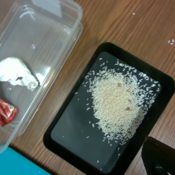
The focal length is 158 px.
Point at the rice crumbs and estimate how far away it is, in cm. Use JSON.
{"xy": [121, 105], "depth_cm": 37.1}
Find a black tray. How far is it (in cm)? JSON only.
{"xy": [67, 131], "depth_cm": 38.1}
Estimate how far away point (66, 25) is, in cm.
38.3
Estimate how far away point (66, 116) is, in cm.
38.2
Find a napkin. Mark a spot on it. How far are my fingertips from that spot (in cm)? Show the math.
Where the fingertips would meet: at (66, 144), depth ≈ 9.5 cm
Napkin: at (14, 73), depth ≈ 36.1 cm
Forward = object depth - fingertip depth = 36.1 - 9.5 = 26.6 cm
Right of the fingertips ≈ -11.9 cm
Down from the fingertips ≈ -6.6 cm
Total distance = √(forward² + right² + down²) = √(26.6² + (-11.9)² + (-6.6)²) = 29.9 cm
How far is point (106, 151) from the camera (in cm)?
37.0
